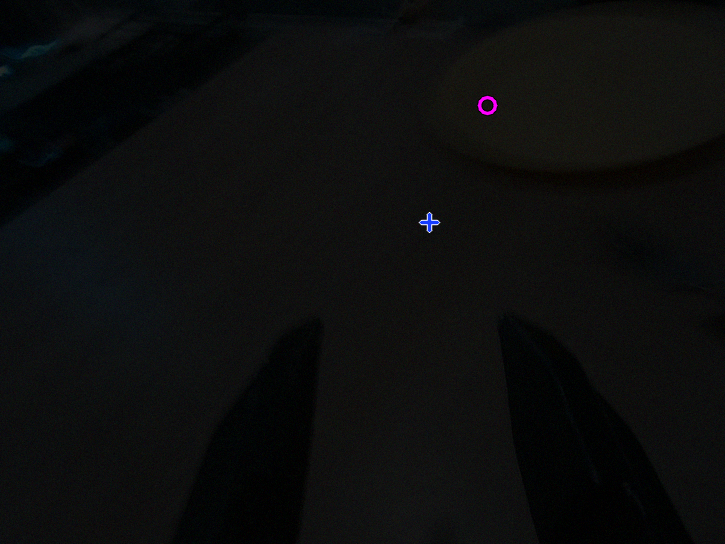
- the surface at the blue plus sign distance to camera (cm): 28.8
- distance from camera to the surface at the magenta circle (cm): 33.6
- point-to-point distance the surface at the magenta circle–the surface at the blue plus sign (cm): 11.3
